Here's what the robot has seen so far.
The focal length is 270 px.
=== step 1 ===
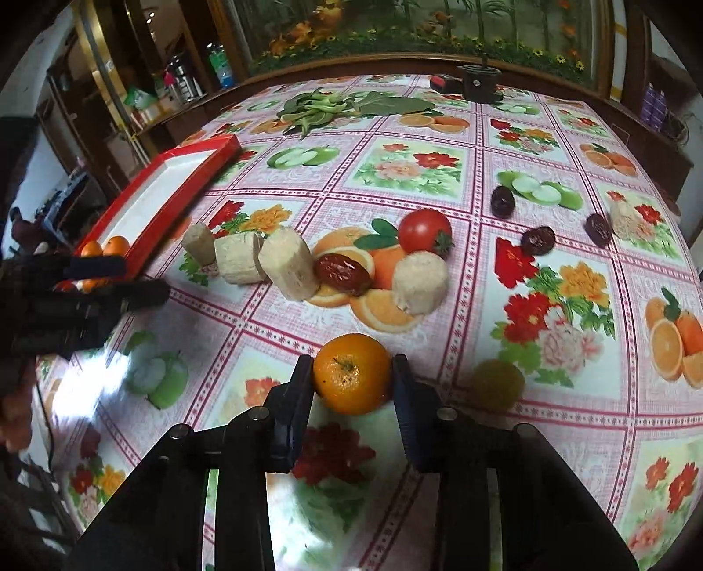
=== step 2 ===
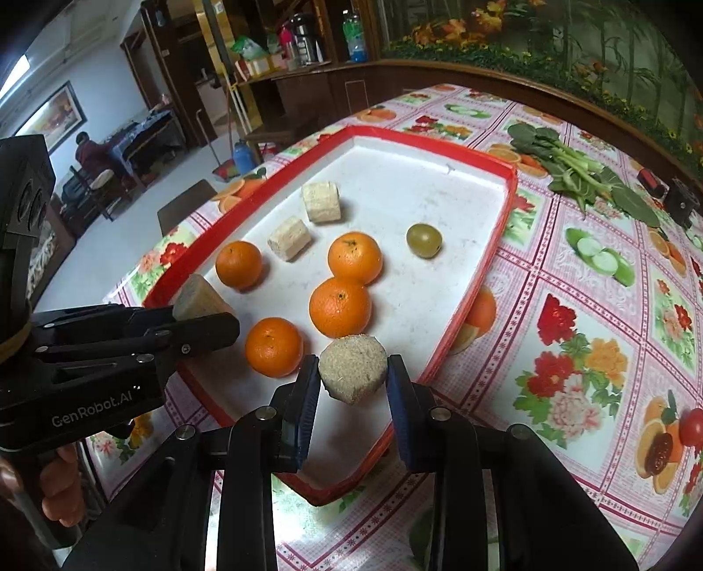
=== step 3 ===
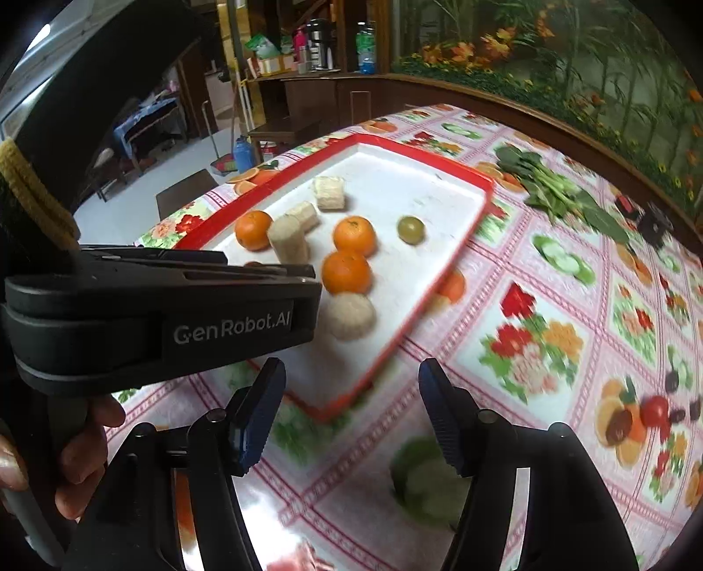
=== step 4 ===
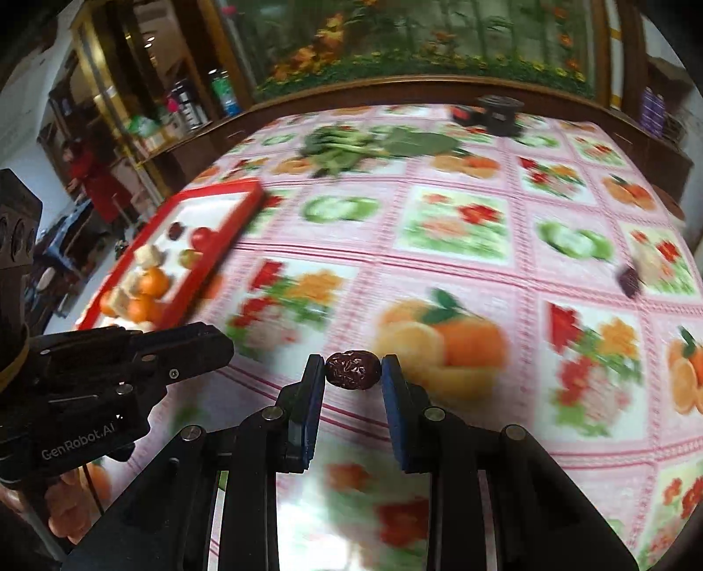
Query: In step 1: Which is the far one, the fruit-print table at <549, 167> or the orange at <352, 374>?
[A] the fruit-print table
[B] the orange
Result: A
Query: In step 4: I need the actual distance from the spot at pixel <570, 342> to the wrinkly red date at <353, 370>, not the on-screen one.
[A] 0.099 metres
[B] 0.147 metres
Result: B
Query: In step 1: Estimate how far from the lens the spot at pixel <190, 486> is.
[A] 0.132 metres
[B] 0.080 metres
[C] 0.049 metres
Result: C
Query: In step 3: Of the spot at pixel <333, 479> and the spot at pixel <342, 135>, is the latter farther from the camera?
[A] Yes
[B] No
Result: A
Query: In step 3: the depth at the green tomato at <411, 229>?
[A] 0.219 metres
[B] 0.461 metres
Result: A
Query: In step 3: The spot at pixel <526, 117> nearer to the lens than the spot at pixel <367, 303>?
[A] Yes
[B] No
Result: B
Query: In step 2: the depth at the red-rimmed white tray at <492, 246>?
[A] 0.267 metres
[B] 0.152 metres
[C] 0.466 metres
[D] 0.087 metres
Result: B
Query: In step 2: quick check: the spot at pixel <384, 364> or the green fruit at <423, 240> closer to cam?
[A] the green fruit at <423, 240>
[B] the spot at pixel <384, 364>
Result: B
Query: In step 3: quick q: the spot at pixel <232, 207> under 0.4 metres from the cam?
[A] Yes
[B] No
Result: A
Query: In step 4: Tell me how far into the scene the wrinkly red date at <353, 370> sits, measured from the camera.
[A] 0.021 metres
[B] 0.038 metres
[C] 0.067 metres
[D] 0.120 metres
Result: D
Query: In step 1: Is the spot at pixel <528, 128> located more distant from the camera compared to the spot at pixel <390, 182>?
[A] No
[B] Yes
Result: B
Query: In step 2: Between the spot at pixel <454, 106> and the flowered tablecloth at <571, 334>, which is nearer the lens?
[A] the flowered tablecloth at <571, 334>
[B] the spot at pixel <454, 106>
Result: A
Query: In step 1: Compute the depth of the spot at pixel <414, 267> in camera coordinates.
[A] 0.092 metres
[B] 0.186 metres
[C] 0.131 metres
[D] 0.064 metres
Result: C
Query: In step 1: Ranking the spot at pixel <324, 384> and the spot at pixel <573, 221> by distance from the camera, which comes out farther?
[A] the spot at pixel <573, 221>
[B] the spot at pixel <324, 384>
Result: A
